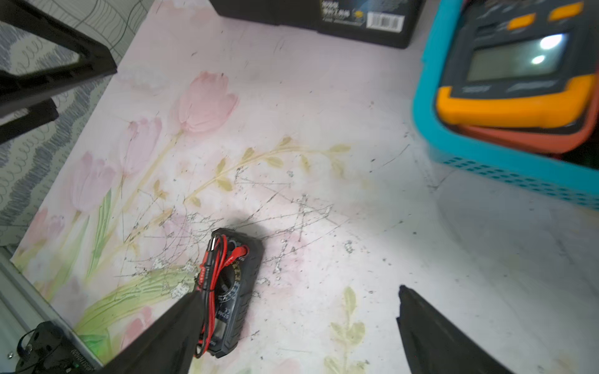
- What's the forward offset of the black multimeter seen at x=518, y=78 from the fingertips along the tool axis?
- 3 in
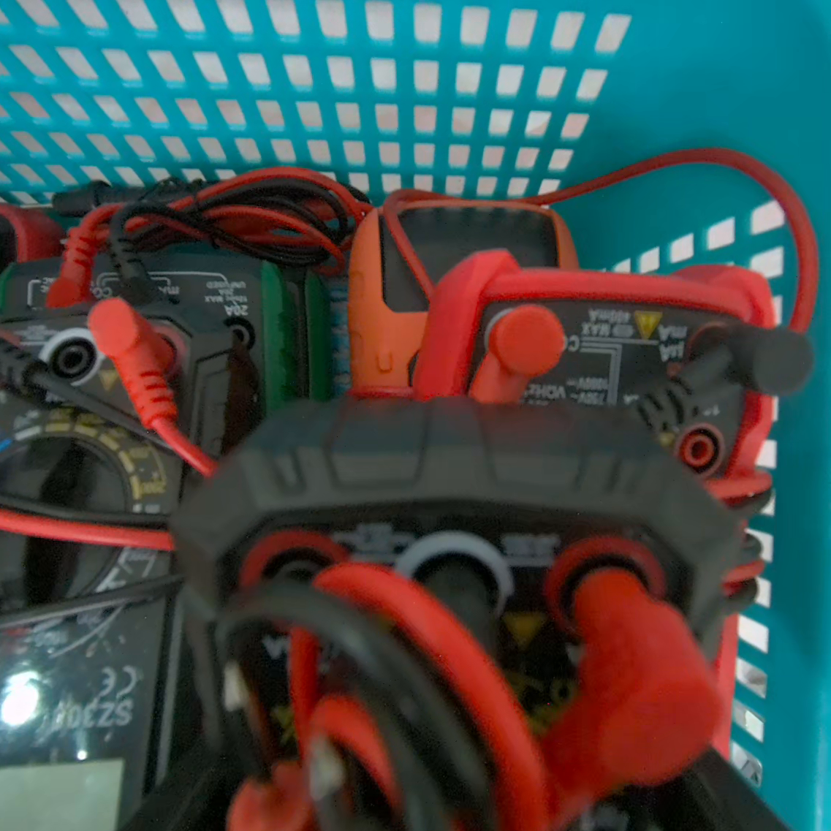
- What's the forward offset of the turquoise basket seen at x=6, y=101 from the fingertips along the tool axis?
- 4 in
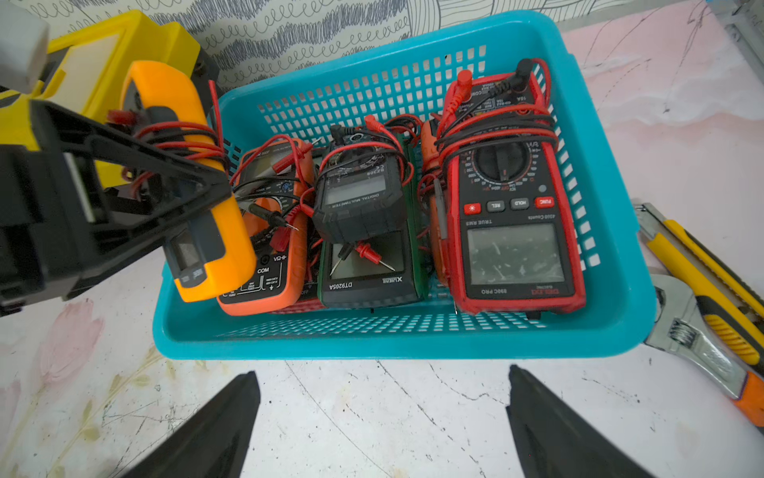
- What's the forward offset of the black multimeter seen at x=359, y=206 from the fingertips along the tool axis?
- 4 in
